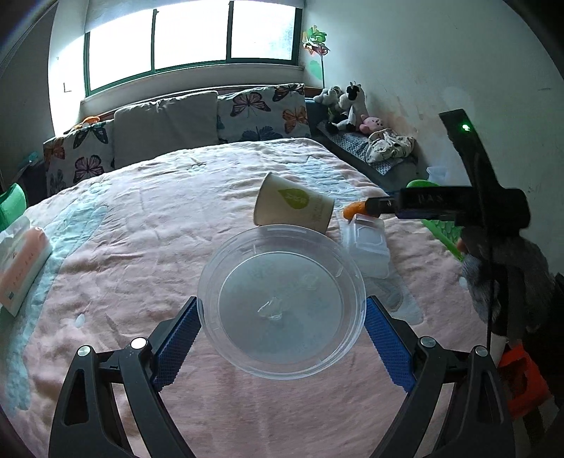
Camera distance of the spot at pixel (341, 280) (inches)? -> Roughly 5.1 in.
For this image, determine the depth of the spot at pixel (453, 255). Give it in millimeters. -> It's 257 mm away.
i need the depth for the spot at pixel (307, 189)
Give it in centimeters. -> It's 24.3 cm away.
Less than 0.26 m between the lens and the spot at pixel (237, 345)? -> Yes.
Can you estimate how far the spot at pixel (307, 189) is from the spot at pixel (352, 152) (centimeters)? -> Looks like 108.3 cm.
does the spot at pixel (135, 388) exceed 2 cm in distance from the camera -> Yes.
